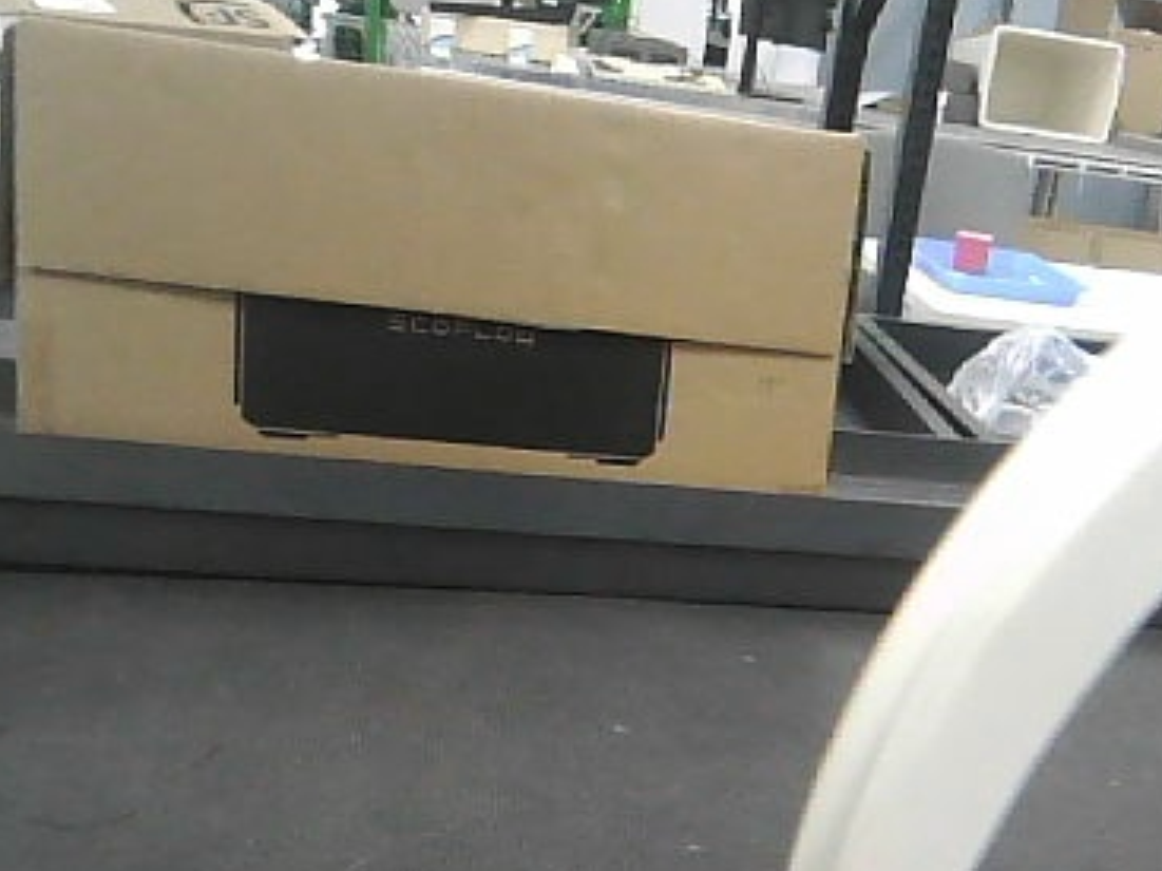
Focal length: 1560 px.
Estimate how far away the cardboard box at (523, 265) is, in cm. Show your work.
True span ≈ 44.7 cm
Edges: (20, 224), (850, 293)
Apparent span = √((850 − 20)² + (293 − 224)²) = 833 px
Depth = focal length × true span ÷ apparent span = 1560 × 44.7 ÷ 833 = 83.7 cm
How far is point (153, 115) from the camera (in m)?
0.814
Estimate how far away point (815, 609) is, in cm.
98.1
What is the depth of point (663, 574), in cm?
95.3
